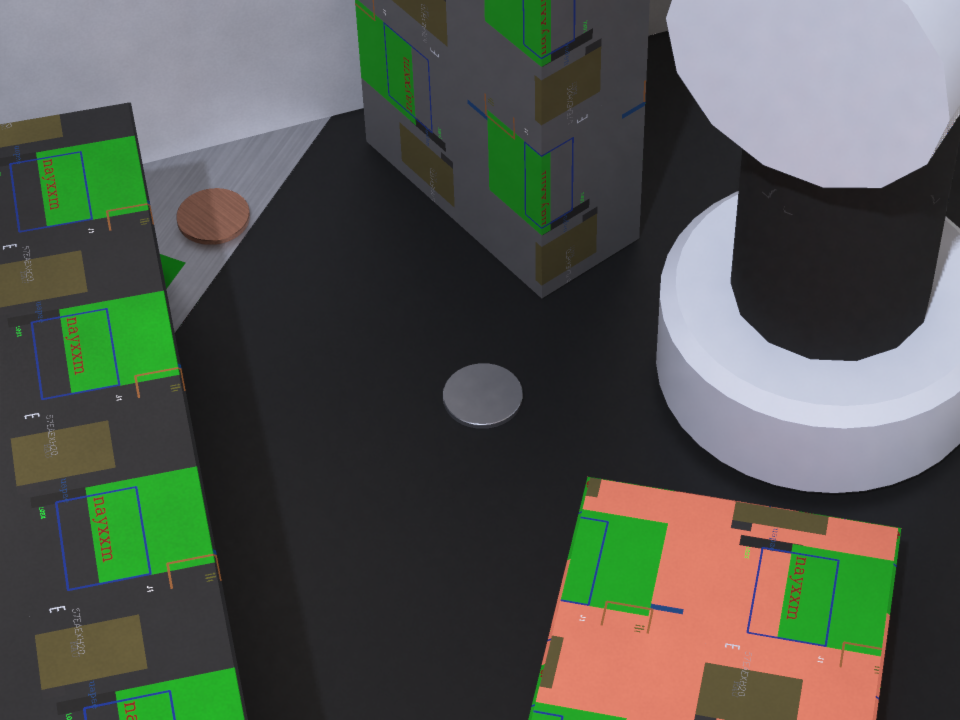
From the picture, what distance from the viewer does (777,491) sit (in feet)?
1.999

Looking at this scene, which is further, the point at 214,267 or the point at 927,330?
the point at 214,267

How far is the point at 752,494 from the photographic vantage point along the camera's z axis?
60.9 centimetres

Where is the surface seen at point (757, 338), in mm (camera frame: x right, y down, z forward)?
(72, -6, 598)

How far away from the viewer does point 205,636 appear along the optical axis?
0.505 m

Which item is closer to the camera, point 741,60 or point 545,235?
point 741,60

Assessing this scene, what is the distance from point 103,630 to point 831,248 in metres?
0.196

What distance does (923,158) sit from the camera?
0.507 metres

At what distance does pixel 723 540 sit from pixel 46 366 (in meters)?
0.169

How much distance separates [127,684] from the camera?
49.8cm

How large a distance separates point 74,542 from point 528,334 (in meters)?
0.170

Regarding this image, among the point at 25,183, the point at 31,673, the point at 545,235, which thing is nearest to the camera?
the point at 31,673

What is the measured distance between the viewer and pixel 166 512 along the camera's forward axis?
0.527 m

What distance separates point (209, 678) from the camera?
0.498 meters

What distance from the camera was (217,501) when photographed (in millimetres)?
611

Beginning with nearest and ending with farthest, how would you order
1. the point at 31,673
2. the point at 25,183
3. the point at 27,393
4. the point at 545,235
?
the point at 31,673 < the point at 27,393 < the point at 25,183 < the point at 545,235

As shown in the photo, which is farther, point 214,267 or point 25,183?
point 214,267

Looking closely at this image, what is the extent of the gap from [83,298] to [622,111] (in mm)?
155

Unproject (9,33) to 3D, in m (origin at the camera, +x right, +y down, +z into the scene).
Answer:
(-0.130, -0.091, 0.641)

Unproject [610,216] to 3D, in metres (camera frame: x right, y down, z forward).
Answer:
(0.037, -0.040, 0.651)

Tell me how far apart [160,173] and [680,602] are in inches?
9.08

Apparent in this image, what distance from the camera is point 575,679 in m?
0.536
